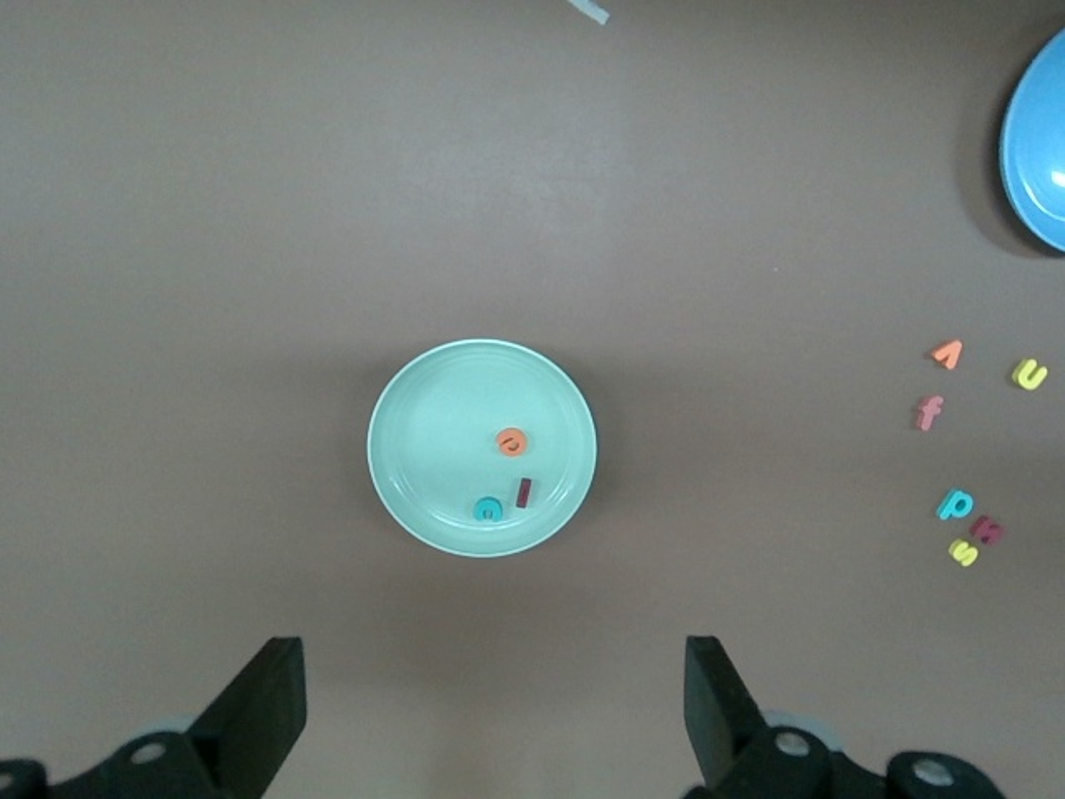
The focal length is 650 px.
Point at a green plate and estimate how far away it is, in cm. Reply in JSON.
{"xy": [435, 453], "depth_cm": 57.9}
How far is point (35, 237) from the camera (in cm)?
52.5
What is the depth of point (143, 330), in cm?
54.6
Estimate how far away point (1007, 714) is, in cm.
67.6
